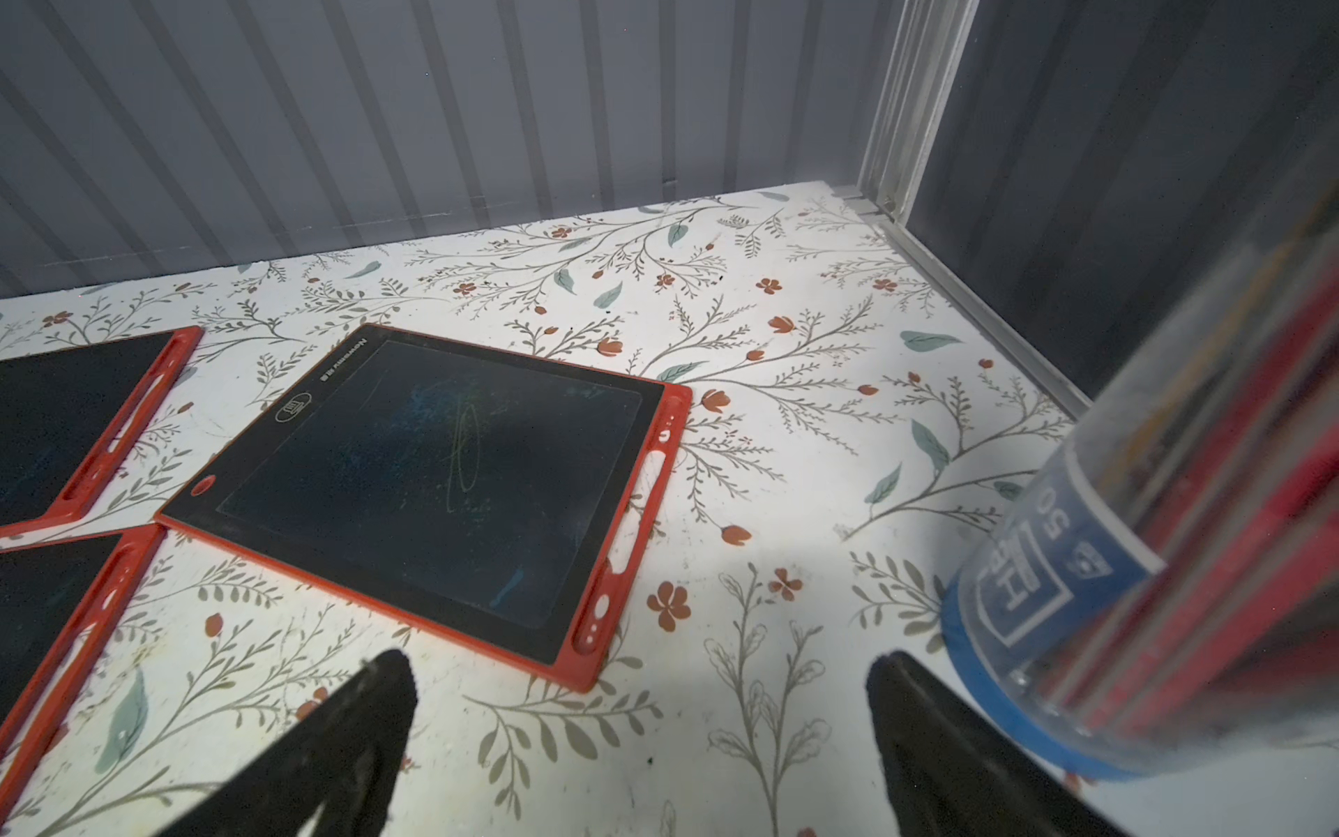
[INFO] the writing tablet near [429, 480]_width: 14.5 centimetres
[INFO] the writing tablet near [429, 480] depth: 22.1 centimetres
